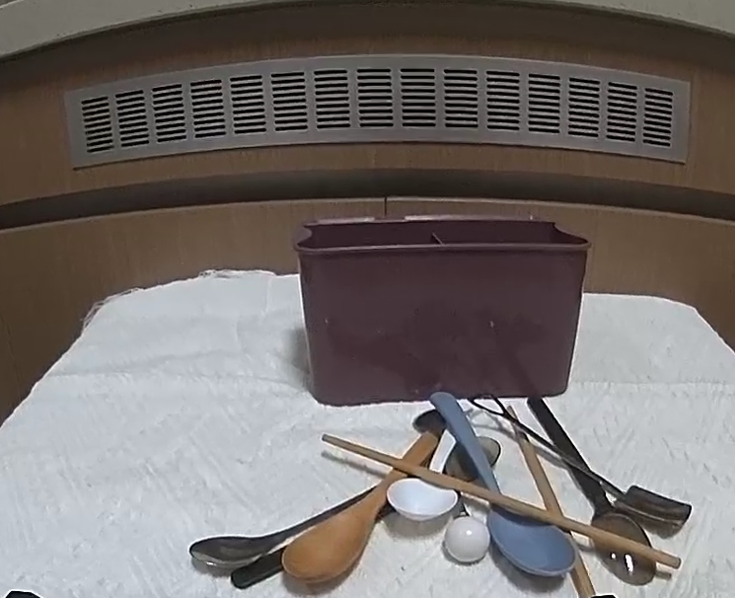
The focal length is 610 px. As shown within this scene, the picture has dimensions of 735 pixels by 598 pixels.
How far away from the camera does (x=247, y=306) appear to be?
552 mm

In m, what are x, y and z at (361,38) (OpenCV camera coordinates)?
(-0.001, -0.234, 0.509)

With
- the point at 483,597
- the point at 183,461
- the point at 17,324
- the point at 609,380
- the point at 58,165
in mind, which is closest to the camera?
the point at 483,597

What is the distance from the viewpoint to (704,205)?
0.55 m

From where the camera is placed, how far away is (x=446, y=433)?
0.35m

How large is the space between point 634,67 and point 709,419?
32.4 cm

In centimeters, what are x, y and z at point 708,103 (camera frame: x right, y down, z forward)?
(33.2, -20.5, 50.6)

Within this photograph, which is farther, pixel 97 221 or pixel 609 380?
pixel 97 221

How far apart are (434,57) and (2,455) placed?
0.47m

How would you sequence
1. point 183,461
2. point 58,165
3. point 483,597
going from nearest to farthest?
point 483,597, point 183,461, point 58,165

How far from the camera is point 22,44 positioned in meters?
0.48

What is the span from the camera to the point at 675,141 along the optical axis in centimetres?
52.2

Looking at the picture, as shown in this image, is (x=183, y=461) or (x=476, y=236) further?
(x=476, y=236)

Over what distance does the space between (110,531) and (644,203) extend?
0.54m

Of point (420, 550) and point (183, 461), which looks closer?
point (420, 550)

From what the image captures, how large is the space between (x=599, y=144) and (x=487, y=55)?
0.13m

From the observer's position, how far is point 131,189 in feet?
1.88

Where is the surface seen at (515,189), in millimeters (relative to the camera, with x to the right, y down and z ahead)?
(141, -107, 564)

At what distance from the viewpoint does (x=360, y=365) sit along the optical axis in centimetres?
38.9

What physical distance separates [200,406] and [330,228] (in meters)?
0.15

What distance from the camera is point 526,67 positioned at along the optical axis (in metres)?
0.51

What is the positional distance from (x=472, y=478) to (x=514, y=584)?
0.07 meters

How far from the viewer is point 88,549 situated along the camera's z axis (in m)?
0.27
